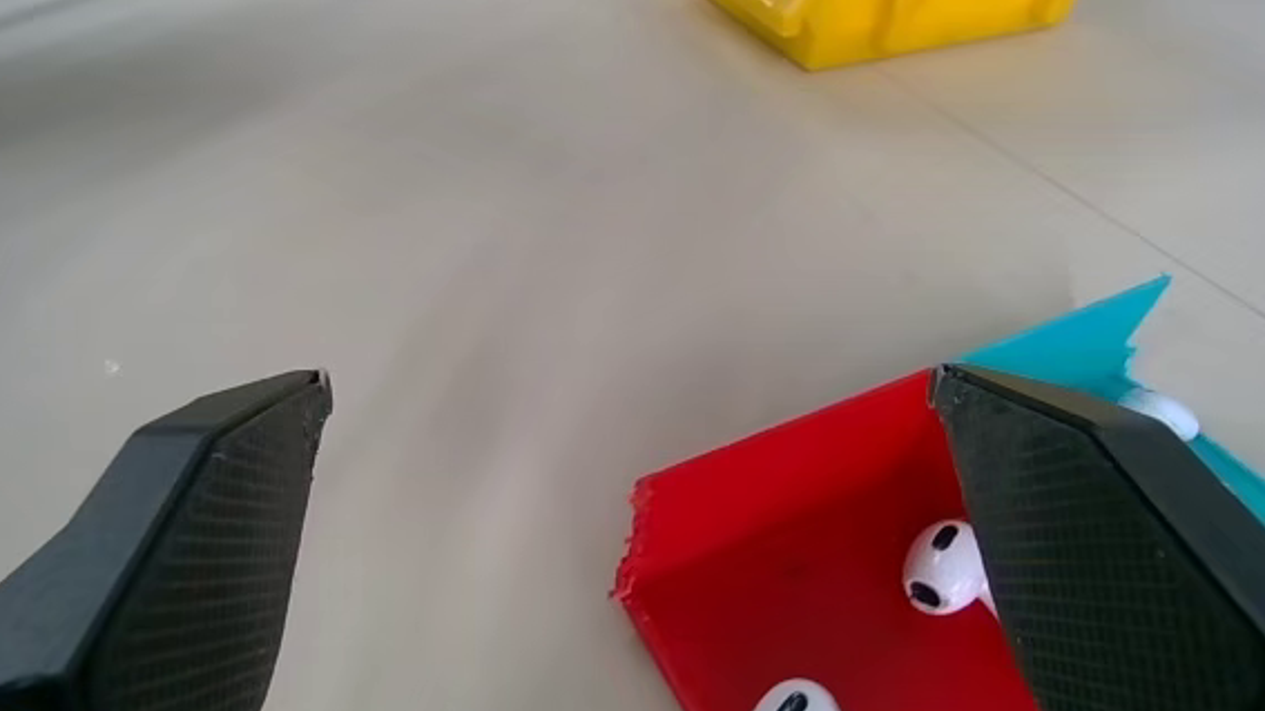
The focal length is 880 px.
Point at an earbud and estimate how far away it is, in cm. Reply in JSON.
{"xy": [944, 576], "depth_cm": 18.9}
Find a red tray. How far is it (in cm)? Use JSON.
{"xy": [761, 571], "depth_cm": 20.3}
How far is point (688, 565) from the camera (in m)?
0.205
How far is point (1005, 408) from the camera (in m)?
0.088
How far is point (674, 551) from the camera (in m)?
0.200
